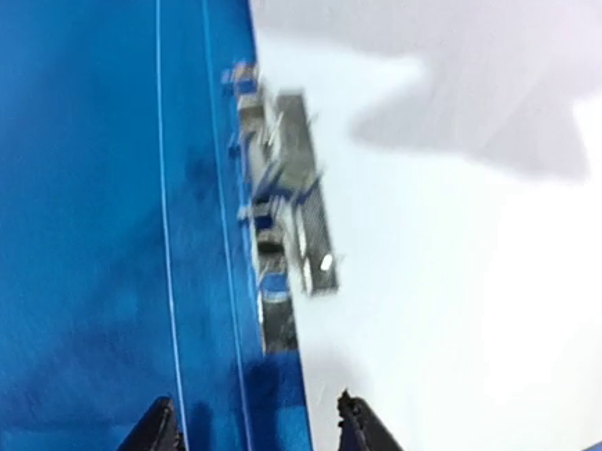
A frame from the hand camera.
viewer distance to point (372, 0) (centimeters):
17.6
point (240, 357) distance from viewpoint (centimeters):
13.7
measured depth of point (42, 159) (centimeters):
14.1
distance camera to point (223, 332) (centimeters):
13.8
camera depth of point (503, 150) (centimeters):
16.7
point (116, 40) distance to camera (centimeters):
15.6
